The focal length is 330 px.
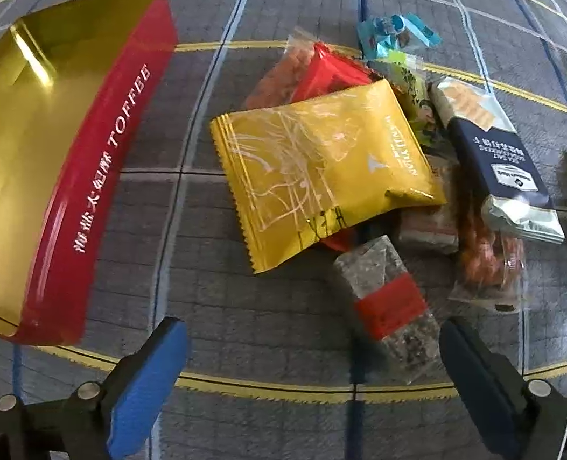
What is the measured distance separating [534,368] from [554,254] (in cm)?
7.7

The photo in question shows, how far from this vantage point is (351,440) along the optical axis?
0.445ft

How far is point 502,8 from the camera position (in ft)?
0.812

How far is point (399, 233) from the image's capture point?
0.150 metres

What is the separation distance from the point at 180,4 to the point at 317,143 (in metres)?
0.220

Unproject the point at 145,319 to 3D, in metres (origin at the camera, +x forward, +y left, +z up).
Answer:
(0.157, 0.072, -0.046)

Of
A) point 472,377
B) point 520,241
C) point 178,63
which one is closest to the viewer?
point 472,377

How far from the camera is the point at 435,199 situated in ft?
0.467

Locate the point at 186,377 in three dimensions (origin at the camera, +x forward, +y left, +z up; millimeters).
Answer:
(148, 49, -73)

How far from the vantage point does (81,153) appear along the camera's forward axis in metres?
0.138

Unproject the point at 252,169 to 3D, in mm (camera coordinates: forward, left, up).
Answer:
(143, 14, 26)

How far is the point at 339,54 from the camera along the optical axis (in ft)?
0.572

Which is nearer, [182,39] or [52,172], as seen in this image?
[52,172]

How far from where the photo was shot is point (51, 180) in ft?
0.600

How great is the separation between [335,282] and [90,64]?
252mm

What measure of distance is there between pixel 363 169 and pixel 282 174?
0.034m

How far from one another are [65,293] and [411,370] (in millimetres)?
163

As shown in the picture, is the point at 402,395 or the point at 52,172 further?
the point at 52,172

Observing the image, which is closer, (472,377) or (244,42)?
(472,377)

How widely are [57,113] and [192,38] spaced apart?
11.9 centimetres

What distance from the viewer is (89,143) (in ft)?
0.469

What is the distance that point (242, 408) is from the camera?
5.62 inches

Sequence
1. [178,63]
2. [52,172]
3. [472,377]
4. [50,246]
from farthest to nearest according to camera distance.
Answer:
[178,63], [52,172], [50,246], [472,377]
